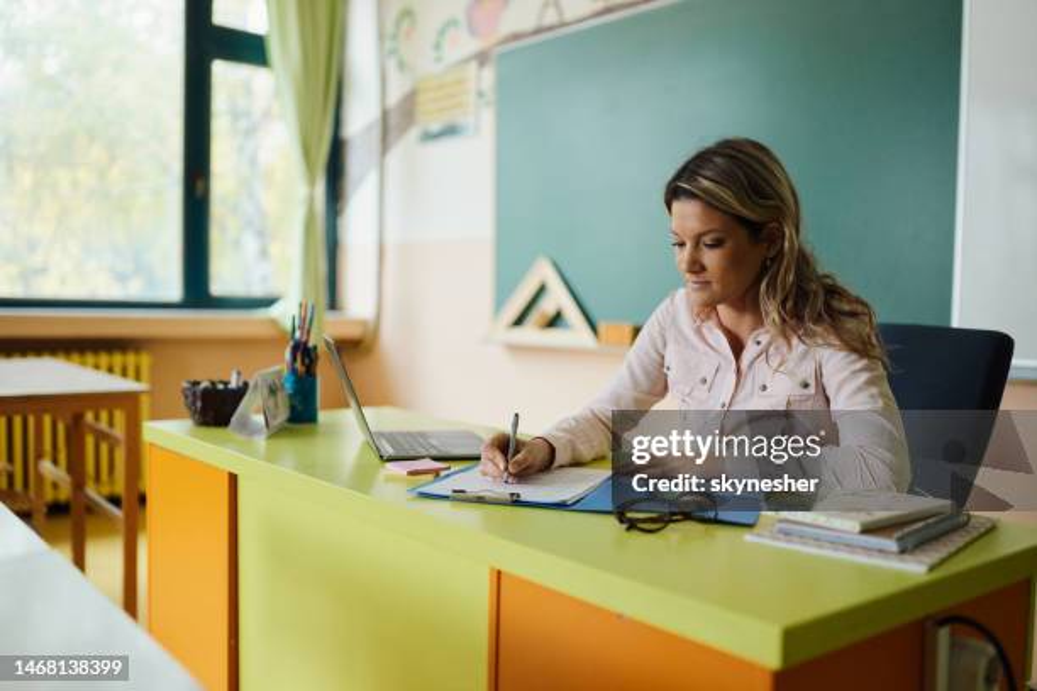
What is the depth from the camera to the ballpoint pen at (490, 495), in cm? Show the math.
Edge pixels: (451, 494), (519, 498)
Real size across the line of sight ≈ 9.0 cm
Size in the image = √((519 − 451)² + (498 − 494)²) = 68 px
Focal length ≈ 960 px
Depth = focal length × real size / size in the image = 960 × 9.0 / 68 = 127.1 cm
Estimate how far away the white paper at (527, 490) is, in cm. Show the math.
Edge pixels: (423, 484), (597, 487)
Real size across the line of sight ≈ 24.2 cm
Size in the image = √((597 − 423)² + (487 − 484)²) = 174 px
Depth = focal length × real size / size in the image = 960 × 24.2 / 174 = 133.5 cm
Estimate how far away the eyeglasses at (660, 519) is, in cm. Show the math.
Edge pixels: (615, 518), (715, 504)
Real size across the line of sight ≈ 12.3 cm
Size in the image = √((715 − 615)² + (518 − 504)²) = 101 px
Depth = focal length × real size / size in the image = 960 × 12.3 / 101 = 116.9 cm
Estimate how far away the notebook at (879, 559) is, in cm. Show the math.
Edge pixels: (745, 537), (994, 529)
Real size across the line of sight ≈ 26.5 cm
Size in the image = √((994 − 745)² + (537 − 529)²) = 249 px
Depth = focal length × real size / size in the image = 960 × 26.5 / 249 = 102.2 cm
